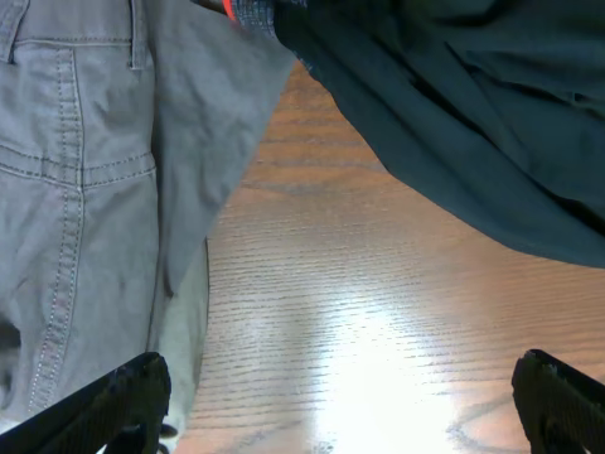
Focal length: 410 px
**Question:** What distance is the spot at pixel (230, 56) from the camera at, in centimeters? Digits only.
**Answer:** 25.8

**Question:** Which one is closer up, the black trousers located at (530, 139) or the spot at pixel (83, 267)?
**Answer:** spot at pixel (83, 267)

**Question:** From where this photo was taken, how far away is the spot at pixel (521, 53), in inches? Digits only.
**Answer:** 10.3

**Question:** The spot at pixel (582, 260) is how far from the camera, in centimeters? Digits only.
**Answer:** 29.9

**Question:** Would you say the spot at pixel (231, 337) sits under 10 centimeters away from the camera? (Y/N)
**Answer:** N

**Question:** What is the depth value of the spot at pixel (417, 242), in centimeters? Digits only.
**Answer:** 30.3

